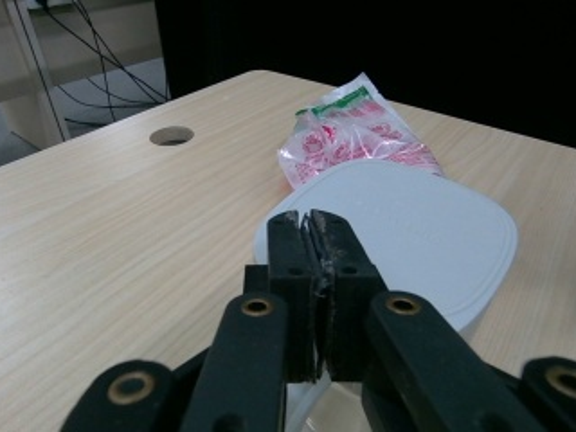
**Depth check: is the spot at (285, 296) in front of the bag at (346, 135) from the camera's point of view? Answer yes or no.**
yes

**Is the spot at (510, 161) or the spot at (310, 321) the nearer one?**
the spot at (310, 321)

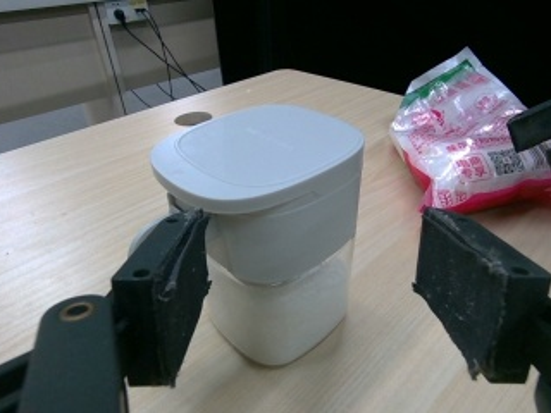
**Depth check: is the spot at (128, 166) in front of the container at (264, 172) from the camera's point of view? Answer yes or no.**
no

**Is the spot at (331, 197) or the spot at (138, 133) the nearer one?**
the spot at (331, 197)

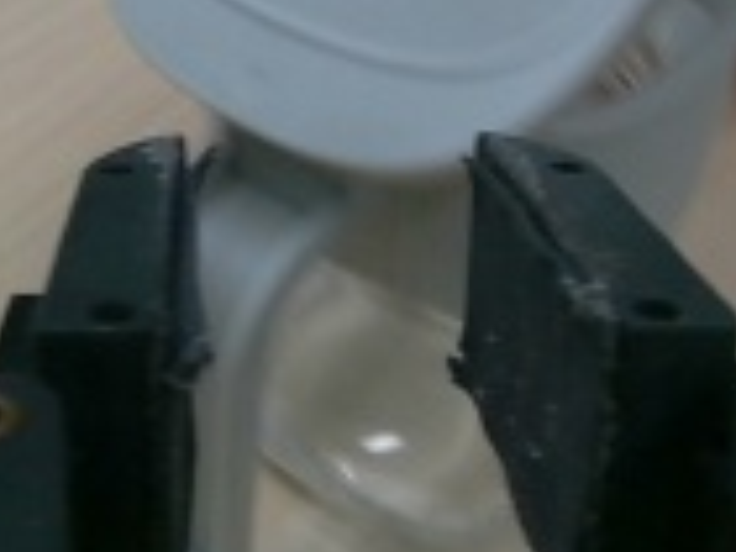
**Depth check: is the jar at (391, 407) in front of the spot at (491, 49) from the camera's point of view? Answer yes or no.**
no

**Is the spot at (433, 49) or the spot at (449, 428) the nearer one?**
the spot at (433, 49)

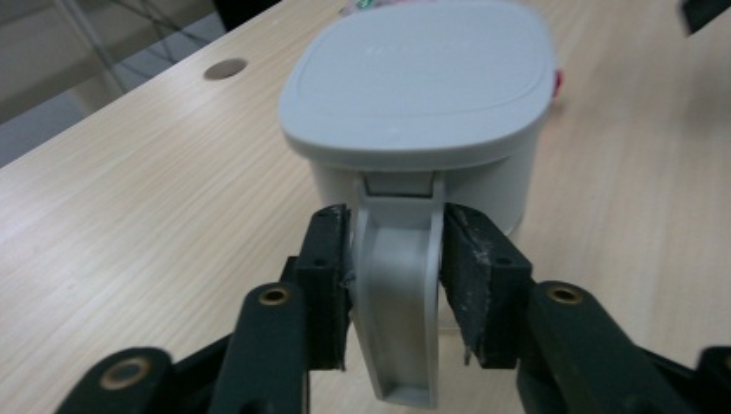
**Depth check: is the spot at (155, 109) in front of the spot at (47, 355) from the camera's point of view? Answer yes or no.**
no

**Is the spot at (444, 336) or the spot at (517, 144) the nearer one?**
the spot at (517, 144)

